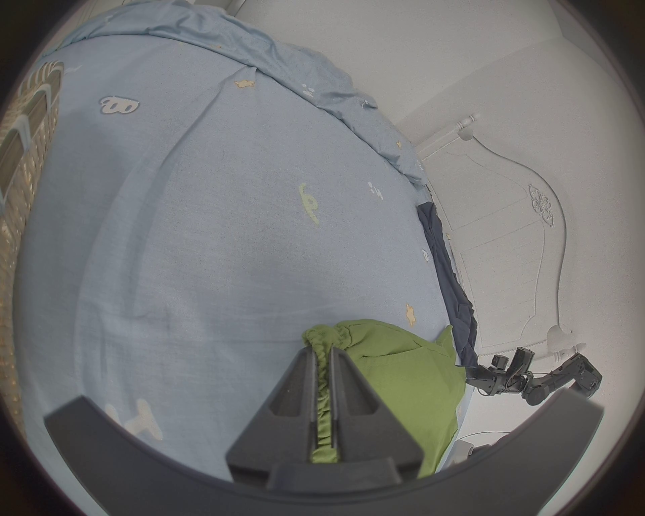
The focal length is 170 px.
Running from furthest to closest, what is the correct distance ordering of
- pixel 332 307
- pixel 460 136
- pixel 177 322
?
1. pixel 460 136
2. pixel 332 307
3. pixel 177 322

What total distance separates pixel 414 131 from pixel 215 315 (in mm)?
1707

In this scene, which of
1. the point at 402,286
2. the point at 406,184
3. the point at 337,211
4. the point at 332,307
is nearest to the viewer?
the point at 332,307

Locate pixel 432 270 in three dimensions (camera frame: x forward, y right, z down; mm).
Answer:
(425, 297, 33)

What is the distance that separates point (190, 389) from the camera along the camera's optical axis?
2.61 inches

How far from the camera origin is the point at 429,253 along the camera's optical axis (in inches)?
17.71

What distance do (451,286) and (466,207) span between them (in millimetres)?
585

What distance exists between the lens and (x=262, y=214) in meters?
0.139

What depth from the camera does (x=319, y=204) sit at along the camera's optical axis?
194mm

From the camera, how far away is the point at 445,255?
0.499 metres

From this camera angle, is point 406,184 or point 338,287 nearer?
point 338,287

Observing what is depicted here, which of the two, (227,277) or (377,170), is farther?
(377,170)

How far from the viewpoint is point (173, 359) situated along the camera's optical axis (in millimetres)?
67

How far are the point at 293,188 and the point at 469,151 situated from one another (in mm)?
1211

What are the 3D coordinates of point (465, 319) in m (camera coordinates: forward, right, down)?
(0.454, 0.470, 0.202)

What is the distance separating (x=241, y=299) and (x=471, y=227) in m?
1.062

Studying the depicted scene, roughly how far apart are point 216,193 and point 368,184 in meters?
0.275

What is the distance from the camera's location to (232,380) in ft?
0.275

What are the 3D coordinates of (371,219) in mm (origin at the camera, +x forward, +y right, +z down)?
(267, 78, -61)

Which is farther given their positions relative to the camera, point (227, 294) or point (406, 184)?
point (406, 184)

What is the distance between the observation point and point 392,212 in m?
0.348

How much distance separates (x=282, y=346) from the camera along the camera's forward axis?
112mm

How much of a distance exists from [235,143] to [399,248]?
293mm
